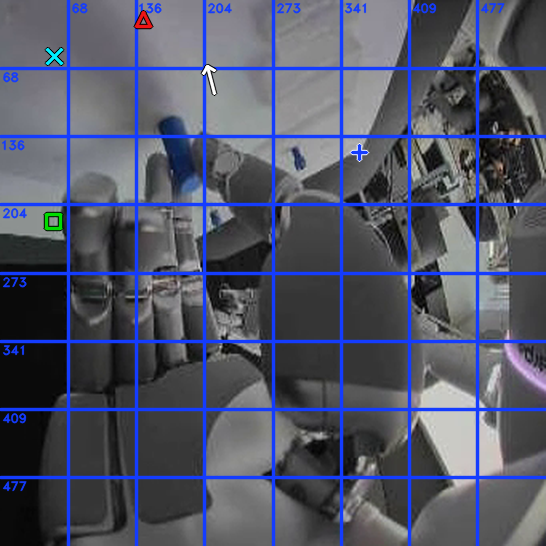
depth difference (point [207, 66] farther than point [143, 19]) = 41 millimetres.
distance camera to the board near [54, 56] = 37 millimetres.
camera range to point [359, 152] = 365 millimetres.
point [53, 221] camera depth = 132 millimetres.
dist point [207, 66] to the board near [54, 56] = 82 millimetres.
